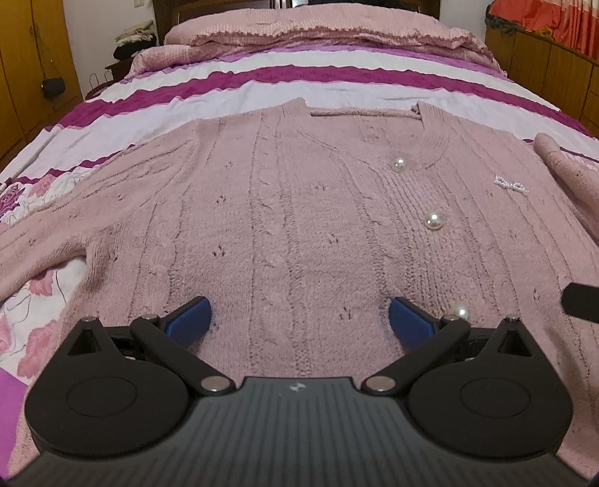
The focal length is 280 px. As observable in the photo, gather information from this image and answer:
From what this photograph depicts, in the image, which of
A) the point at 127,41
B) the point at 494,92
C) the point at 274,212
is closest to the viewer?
the point at 274,212

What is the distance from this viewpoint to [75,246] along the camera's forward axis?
150mm

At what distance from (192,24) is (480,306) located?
1.445 m

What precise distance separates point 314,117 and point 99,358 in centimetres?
30.7

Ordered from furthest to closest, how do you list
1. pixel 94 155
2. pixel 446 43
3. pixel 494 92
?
1. pixel 446 43
2. pixel 494 92
3. pixel 94 155

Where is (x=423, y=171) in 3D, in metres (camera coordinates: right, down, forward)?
(0.103, -0.053, 0.213)

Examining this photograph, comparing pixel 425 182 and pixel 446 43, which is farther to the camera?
pixel 446 43

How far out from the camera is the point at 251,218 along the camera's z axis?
0.592ft

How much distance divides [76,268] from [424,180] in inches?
10.47

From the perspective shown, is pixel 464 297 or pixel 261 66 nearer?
pixel 464 297

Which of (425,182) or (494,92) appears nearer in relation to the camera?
(425,182)

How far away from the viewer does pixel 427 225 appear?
0.167 metres

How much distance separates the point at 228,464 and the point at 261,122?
0.998 ft

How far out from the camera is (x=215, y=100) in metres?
0.385

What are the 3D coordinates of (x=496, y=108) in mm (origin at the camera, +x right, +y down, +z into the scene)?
(368, -235, 386)

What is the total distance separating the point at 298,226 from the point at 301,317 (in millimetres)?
63

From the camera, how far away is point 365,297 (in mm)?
137

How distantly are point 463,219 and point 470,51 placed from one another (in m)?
1.257

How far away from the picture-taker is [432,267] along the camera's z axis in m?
0.146

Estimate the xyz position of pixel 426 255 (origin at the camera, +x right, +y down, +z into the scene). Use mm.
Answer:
(75, 12, 152)

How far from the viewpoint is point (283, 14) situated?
3.510 ft

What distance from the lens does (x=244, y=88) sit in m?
0.401

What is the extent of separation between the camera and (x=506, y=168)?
22.5 centimetres
